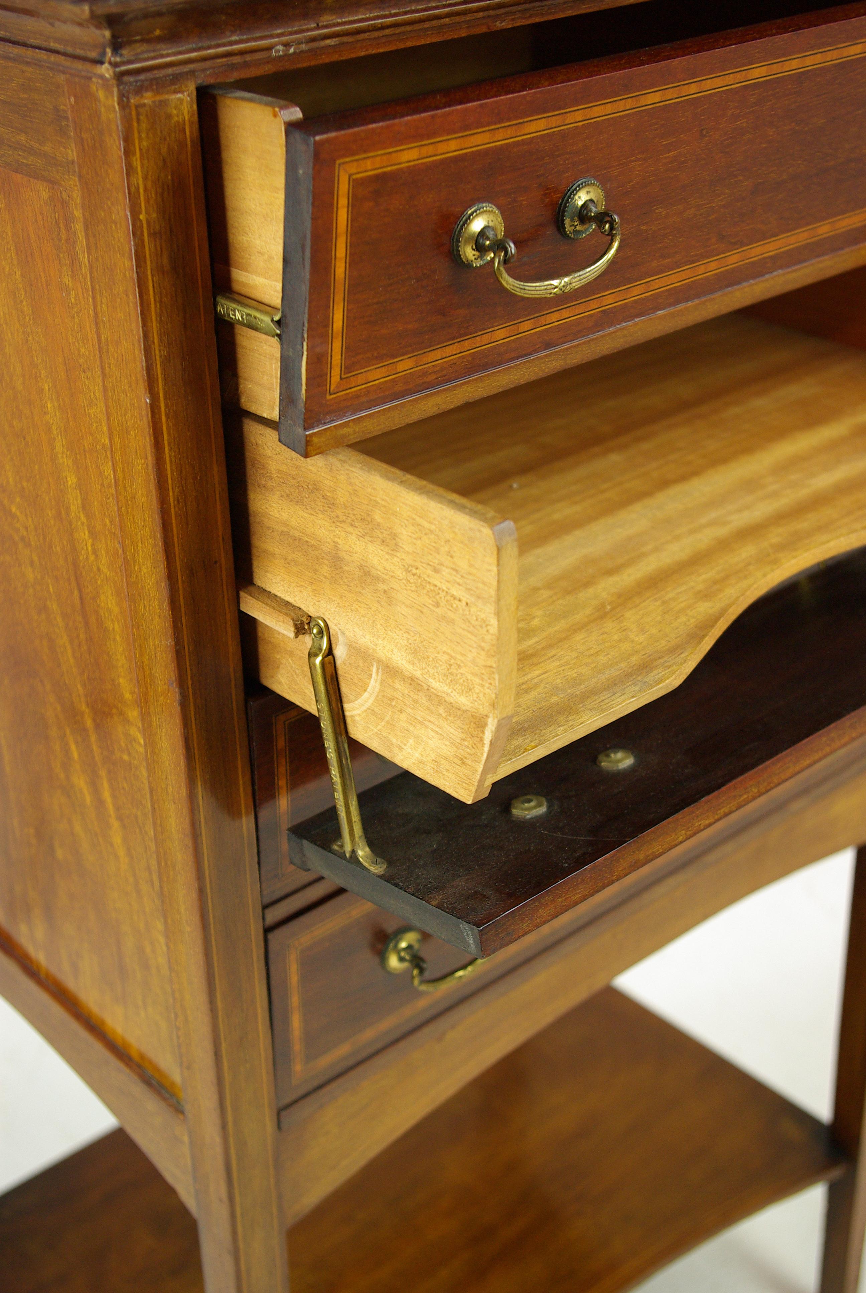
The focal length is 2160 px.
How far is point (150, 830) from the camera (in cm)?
88.3
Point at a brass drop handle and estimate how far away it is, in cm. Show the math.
Location: (570, 224)
Edge pixels: (452, 251), (619, 228)
Size in pixels = sqrt((619 - 452)**2 + (251 - 228)**2) = 169 px
True size ~ 6.0 cm
Depth = focal length * true size / size in pixels = 2160 * 6.0 / 169 = 76.7 cm
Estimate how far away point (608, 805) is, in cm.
88.3
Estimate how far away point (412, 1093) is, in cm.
102.6
